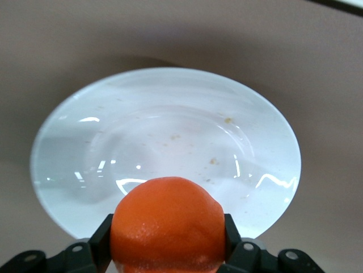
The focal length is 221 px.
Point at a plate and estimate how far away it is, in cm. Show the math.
Position in the image: (170, 119)
Opposite edges: (31, 153), (299, 153)
Apparent size = 299 - 31 = 268 px
Physical size ≈ 21.5 cm
Depth = focal length × physical size / apparent size = 221 × 21.5 / 268 = 17.7 cm
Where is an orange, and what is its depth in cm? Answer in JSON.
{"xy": [167, 222], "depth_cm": 11.6}
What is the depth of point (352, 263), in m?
0.34
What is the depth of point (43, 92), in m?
0.17
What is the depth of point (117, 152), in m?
0.20
